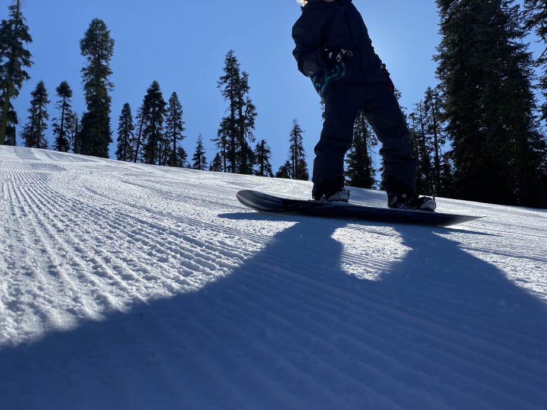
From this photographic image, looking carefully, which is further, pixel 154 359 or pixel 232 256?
pixel 232 256

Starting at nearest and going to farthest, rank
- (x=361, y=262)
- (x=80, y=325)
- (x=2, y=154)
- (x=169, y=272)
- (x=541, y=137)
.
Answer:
(x=80, y=325) < (x=169, y=272) < (x=361, y=262) < (x=2, y=154) < (x=541, y=137)

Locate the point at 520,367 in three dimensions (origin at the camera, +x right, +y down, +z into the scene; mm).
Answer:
(358, 238, 600)

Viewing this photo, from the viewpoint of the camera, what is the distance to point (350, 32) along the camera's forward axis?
3.01 meters

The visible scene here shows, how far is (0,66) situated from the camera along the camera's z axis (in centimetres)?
2515

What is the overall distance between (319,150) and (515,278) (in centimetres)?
186

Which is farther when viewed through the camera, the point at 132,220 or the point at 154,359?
the point at 132,220

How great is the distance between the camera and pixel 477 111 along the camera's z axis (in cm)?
1915

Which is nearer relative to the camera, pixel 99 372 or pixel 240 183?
pixel 99 372

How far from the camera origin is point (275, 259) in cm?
121

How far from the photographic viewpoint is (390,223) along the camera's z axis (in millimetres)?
2338

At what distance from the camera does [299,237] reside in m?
1.65

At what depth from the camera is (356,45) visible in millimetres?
2981

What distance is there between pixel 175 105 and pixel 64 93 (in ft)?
40.5

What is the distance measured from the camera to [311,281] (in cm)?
99

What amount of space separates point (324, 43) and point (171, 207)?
5.72ft

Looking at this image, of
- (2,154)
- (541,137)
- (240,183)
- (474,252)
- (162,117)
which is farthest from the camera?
(162,117)

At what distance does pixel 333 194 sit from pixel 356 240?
3.84 feet

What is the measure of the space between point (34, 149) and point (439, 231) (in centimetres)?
1218

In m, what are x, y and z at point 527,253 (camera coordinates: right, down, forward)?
(0.97, 0.19, 1.59)

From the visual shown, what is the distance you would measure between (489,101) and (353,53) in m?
17.8

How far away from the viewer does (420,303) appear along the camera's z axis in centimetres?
86

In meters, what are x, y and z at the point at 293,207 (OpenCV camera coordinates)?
(0.12, 0.01, 2.54)
